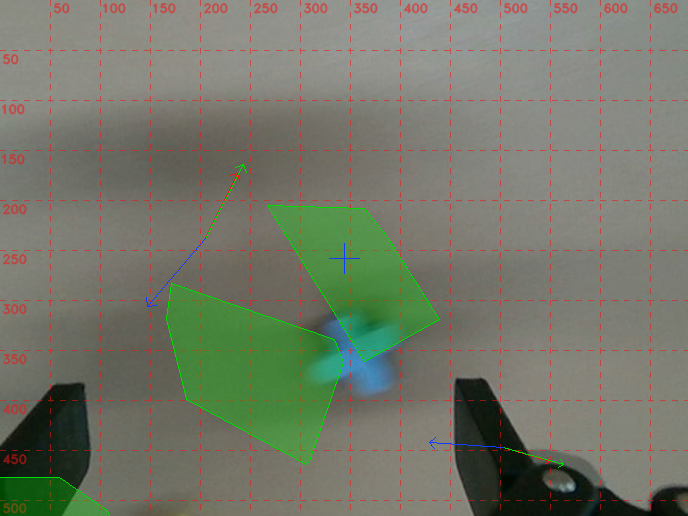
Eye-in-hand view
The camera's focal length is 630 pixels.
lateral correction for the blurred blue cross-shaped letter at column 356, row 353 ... right by 0.026 m
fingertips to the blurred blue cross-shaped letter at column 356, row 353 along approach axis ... 0.045 m
